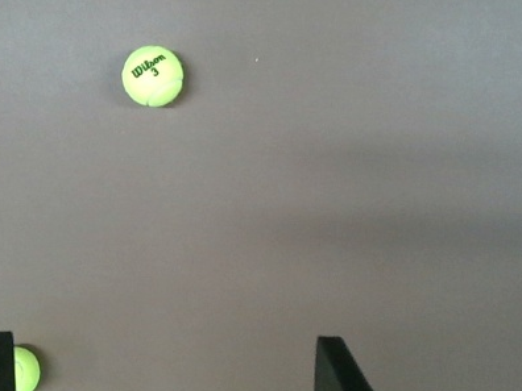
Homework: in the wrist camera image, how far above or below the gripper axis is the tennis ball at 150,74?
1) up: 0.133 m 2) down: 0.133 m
1
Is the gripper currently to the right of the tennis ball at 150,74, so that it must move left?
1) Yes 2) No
1
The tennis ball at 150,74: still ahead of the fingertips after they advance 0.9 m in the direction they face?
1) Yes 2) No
2
